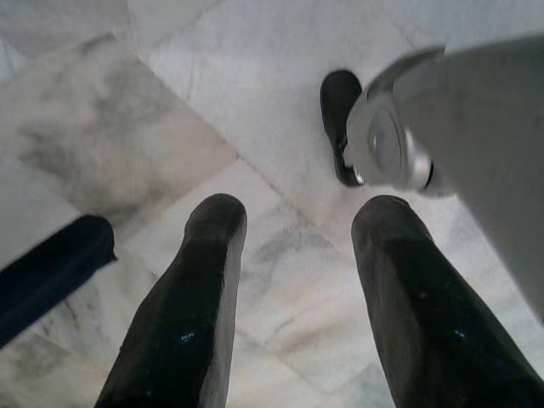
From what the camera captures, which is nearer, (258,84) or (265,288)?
(258,84)

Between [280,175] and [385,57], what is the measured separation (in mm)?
246

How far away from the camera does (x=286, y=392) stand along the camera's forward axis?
0.741m

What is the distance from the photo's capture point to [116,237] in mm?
634

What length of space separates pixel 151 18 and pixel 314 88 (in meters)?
0.270

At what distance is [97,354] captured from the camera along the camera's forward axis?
738mm

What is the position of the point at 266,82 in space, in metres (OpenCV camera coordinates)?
(-0.007, -0.195, 0.534)

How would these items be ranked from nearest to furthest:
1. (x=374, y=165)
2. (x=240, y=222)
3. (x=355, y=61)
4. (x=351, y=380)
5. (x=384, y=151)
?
(x=240, y=222)
(x=384, y=151)
(x=374, y=165)
(x=355, y=61)
(x=351, y=380)

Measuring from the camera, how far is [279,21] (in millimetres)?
503

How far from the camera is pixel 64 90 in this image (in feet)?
1.808

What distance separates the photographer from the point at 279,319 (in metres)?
0.678

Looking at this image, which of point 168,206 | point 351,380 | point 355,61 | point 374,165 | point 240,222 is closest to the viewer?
point 240,222

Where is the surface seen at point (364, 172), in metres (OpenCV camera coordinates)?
(0.110, -0.040, 0.398)

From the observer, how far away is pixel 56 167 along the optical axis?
1.961 feet

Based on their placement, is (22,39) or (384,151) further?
(22,39)

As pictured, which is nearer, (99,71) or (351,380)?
(99,71)

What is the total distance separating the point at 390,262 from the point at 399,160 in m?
0.175

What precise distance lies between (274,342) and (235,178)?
355mm

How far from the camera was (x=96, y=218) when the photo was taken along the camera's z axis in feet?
1.802

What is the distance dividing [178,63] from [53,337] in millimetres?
644

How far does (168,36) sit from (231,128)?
0.551 feet

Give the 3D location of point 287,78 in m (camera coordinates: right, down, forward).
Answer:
(0.026, -0.201, 0.530)

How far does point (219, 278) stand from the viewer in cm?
6.6
